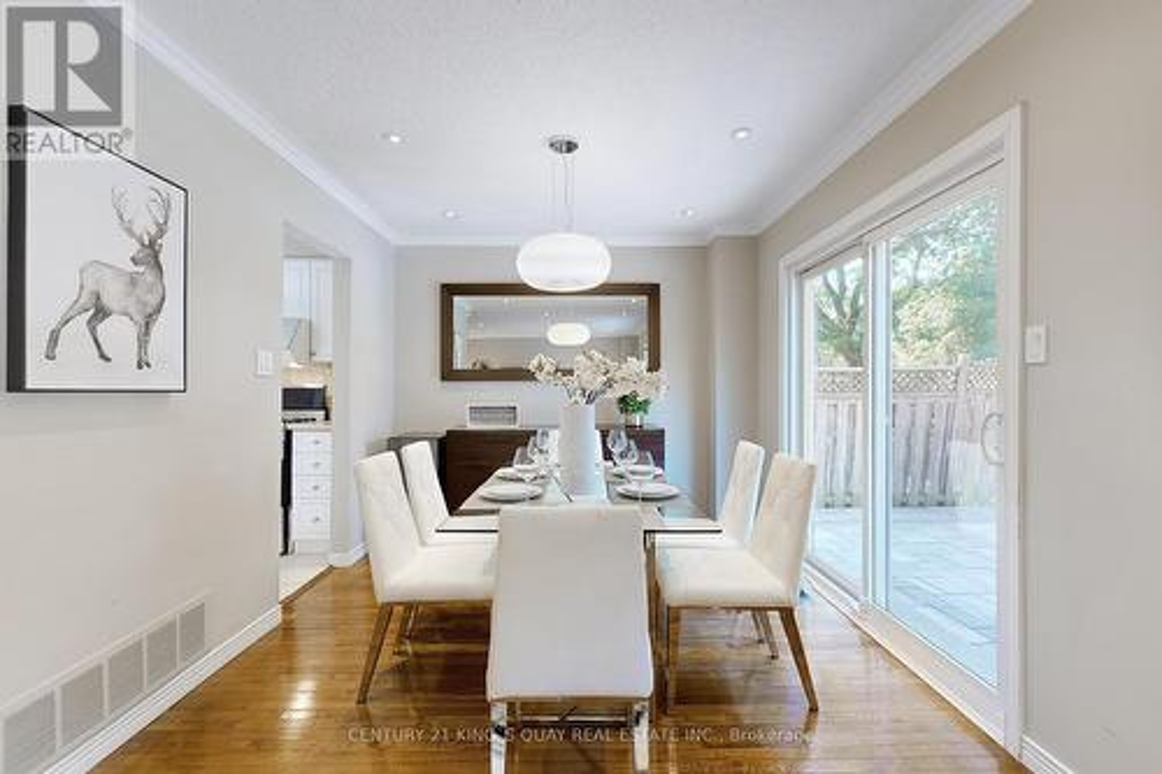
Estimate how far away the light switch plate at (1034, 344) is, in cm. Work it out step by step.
Opposite edges: (1036, 323), (1036, 365)
Physical span ≈ 12.6 cm
Span in the image = 365 − 323 = 42 px
Focal length ≈ 610 px
Depth = focal length × physical span / span in the image = 610 × 12.6 / 42 = 183.0 cm
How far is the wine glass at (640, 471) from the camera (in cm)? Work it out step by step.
Opposite edges: (637, 448), (637, 500)
Physical span ≈ 25.7 cm
Span in the image = 500 − 448 = 52 px
Depth = focal length × physical span / span in the image = 610 × 25.7 / 52 = 301.5 cm
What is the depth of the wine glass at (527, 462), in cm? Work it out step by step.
Opposite edges: (525, 446), (526, 482)
Physical span ≈ 17.0 cm
Span in the image = √((526 − 525)² + (482 − 446)²) = 36 px
Depth = focal length × physical span / span in the image = 610 × 17.0 / 36 = 288.1 cm
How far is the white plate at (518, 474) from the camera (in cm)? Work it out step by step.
Opposite edges: (495, 474), (544, 476)
Physical span ≈ 24.2 cm
Span in the image = √((544 − 495)² + (476 − 474)²) = 49 px
Depth = focal length × physical span / span in the image = 610 × 24.2 / 49 = 301.3 cm
